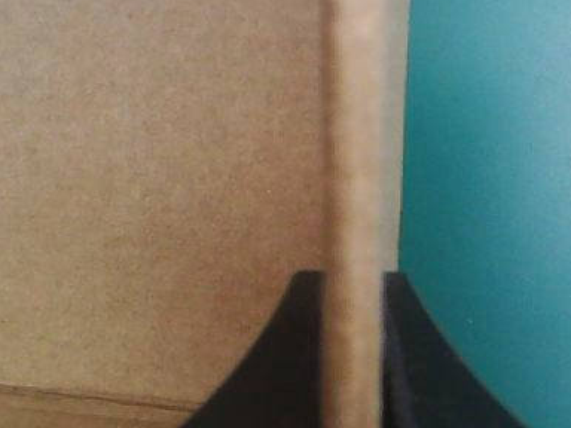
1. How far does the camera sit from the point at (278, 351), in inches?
3.7
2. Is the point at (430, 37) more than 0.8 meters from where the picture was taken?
no
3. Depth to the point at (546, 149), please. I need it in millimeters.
309
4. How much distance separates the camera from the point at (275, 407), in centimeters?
8.2
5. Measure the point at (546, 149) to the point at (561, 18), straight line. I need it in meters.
0.059
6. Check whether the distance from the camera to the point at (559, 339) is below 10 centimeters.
no
